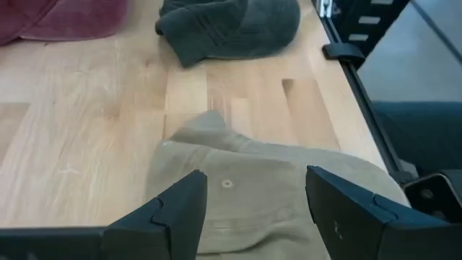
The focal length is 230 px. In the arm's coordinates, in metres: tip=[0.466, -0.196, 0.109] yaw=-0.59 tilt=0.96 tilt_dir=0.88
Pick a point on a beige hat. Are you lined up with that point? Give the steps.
Beige hat: pixel (260, 227)
Where the gripper would land if lowered vertically: (234, 215)
Error right in the image ≈ 0.017 m
Error up in the image ≈ -0.010 m
Image right, in the arm's axes = (cos(yaw), sin(yaw)) = (cos(-0.59), sin(-0.59)) = (0.831, -0.556)
Image up, in the arm's axes = (-sin(yaw), cos(yaw)) = (0.556, 0.831)
Move = error right · image right + error up · image up = 0.017 · (0.831, -0.556) + (-0.010) · (0.556, 0.831) = (0.009, -0.018) m
New position = tip + move = (0.466, -0.196) + (0.009, -0.018) = (0.475, -0.214) m
Length of the move = √(0.009² + (-0.018)²) = 0.02012 m
Lined up (within 0.02 m)? 0.02012 ≥ 0.02, so no
